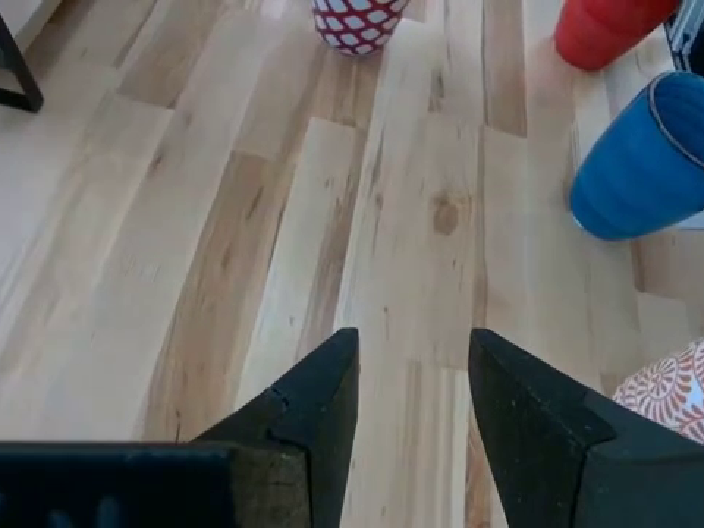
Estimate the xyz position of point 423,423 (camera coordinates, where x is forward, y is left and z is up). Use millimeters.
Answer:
(268, -41, -91)

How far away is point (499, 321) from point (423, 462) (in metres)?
0.105

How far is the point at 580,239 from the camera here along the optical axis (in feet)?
1.167

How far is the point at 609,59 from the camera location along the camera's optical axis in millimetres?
440

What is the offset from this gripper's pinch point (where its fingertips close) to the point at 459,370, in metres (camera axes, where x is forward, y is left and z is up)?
(0.178, -0.050, -0.045)

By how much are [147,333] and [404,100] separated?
256 mm

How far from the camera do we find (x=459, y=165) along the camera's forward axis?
362 mm

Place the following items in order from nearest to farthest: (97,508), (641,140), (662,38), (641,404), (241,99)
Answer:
(97,508) < (641,404) < (641,140) < (241,99) < (662,38)

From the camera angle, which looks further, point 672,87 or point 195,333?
point 672,87

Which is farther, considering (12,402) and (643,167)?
(643,167)

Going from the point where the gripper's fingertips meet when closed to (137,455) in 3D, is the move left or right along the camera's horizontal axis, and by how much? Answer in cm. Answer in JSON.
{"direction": "left", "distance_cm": 3.2}

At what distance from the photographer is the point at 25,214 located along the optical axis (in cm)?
27.2

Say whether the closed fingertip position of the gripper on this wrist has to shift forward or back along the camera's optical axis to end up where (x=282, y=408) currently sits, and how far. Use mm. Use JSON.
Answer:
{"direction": "back", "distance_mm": 41}

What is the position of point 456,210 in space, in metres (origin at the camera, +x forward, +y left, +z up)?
(0.341, -0.076, 0.039)

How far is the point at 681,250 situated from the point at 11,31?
48.5 cm

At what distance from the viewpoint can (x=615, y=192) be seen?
0.318m

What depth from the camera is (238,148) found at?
1.060 feet

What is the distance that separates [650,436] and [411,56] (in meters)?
0.399

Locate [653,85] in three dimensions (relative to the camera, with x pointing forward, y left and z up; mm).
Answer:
(287, -190, 112)

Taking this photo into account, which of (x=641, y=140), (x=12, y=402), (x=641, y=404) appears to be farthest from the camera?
(x=641, y=140)

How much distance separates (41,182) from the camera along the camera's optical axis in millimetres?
283

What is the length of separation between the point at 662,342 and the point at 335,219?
0.824 ft

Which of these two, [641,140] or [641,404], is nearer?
[641,404]

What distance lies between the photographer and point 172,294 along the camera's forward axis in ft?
0.888

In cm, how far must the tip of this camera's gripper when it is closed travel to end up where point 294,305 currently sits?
18.1

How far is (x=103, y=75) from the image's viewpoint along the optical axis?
325 mm

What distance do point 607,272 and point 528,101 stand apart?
168 mm
